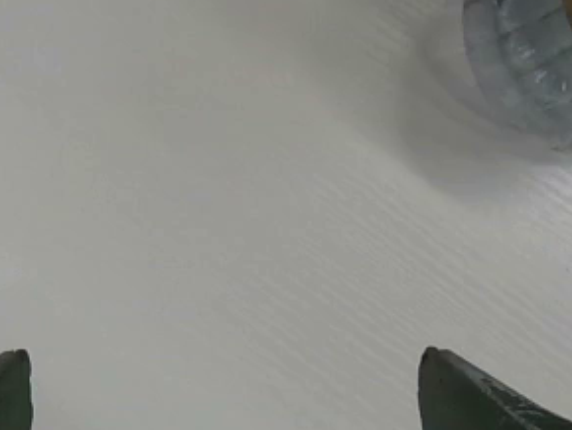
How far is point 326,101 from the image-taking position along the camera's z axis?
1.079ft

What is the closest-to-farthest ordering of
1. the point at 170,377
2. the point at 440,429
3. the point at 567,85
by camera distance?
the point at 440,429 → the point at 567,85 → the point at 170,377

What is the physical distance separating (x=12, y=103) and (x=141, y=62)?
0.189ft

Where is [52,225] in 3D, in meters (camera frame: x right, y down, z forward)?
(-0.100, 0.005, 0.324)

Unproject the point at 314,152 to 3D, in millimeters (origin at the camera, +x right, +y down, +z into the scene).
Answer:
(11, -26, 328)

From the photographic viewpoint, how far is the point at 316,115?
32.9 cm

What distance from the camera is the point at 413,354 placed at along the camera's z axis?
0.327m

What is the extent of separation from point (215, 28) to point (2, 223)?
12.3 centimetres

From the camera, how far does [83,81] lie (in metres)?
0.326

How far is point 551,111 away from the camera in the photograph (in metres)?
0.297

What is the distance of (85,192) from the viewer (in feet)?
1.065

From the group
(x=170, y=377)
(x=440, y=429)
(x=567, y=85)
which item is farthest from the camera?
(x=170, y=377)

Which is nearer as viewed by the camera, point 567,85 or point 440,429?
point 440,429

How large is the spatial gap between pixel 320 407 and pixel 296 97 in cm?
13.1

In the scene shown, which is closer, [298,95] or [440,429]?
[440,429]

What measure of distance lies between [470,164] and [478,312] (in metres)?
0.062

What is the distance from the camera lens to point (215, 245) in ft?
1.068

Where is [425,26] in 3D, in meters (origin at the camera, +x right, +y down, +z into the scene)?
(0.057, -0.078, 0.331)

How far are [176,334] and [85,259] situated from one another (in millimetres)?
50

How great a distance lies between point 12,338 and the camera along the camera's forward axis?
1.055 feet

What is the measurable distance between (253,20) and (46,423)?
0.632ft

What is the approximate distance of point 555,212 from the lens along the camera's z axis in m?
0.331

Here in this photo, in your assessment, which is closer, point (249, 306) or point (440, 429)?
point (440, 429)
